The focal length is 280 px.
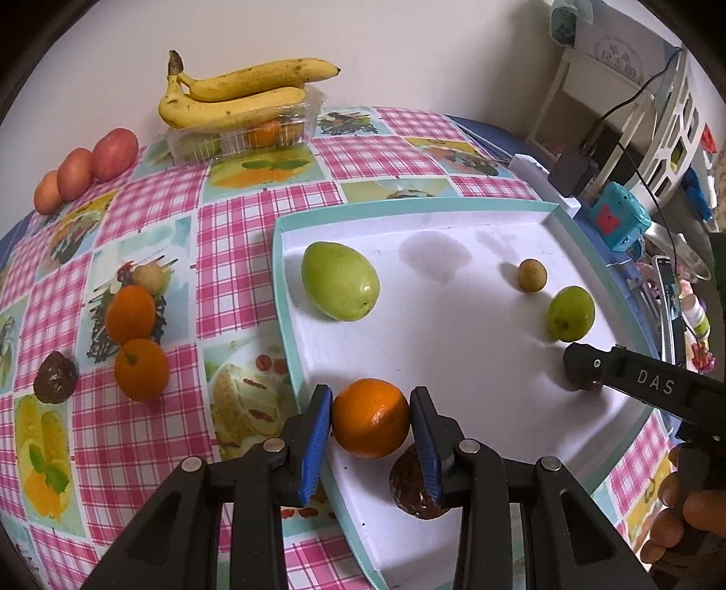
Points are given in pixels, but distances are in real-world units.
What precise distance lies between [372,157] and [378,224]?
0.12 m

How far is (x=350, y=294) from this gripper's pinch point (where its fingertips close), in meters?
0.05

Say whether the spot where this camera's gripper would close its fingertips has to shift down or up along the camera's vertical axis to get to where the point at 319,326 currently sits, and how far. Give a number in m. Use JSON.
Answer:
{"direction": "up", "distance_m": 0.030}

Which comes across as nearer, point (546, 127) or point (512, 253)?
point (512, 253)

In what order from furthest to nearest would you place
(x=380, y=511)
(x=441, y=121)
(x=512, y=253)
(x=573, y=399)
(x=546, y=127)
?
(x=546, y=127), (x=441, y=121), (x=512, y=253), (x=573, y=399), (x=380, y=511)

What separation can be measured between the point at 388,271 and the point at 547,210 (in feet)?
0.69

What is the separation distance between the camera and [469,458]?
69 millimetres

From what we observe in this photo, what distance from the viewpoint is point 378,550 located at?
0.350ft

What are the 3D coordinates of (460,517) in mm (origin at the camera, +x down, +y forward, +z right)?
(109, 119, 51)

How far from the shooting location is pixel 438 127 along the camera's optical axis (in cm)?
36.1

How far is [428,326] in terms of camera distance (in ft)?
0.57

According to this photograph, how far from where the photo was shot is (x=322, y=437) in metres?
0.09

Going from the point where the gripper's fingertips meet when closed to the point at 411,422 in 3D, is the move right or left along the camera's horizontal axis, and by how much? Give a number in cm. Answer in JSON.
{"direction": "right", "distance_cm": 1.9}

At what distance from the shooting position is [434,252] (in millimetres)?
207

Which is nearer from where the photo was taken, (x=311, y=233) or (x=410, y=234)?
(x=311, y=233)

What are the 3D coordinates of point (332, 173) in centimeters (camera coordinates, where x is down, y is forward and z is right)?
(-13.8, 23.7, -3.3)

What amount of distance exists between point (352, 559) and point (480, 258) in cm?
22.8

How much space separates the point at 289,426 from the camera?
3.46 inches

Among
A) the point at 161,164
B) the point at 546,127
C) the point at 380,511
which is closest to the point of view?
the point at 380,511

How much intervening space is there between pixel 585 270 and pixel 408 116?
352 millimetres

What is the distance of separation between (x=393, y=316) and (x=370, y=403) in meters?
0.08

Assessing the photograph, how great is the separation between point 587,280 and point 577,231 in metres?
0.06

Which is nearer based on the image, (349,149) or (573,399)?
(573,399)

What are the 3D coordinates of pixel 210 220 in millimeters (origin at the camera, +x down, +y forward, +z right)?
(-81, 193, -129)

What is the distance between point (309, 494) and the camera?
0.07 meters

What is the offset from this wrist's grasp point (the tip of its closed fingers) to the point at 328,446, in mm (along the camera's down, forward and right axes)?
(31, 1, -20)

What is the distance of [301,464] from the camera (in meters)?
0.07
